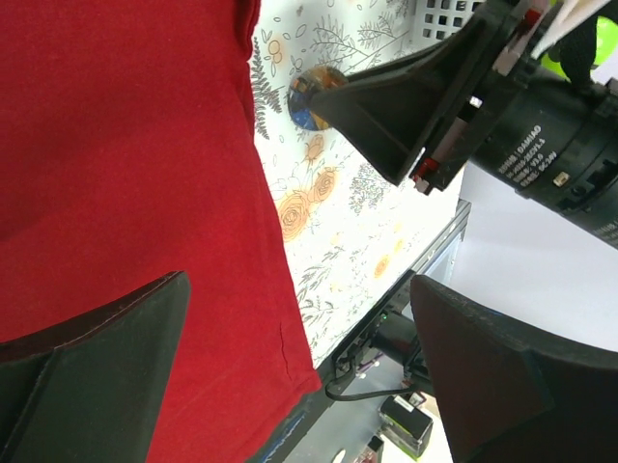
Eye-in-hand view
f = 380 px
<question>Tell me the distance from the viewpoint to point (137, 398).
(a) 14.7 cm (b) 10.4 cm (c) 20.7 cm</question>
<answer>b</answer>
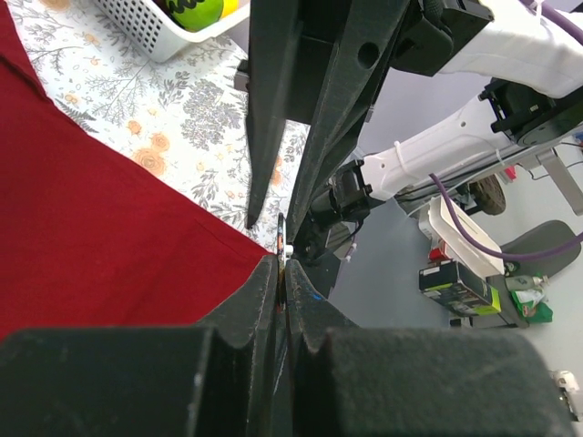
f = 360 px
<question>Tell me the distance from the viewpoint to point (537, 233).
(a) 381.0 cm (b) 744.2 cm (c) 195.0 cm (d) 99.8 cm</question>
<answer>c</answer>
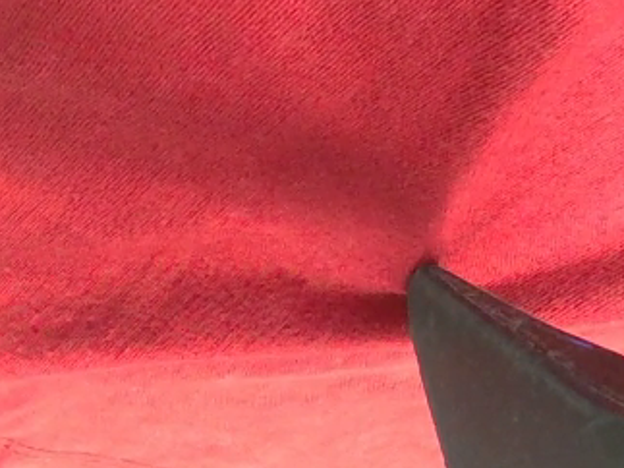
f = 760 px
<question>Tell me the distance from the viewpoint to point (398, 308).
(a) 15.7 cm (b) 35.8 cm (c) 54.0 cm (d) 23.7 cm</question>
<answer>a</answer>
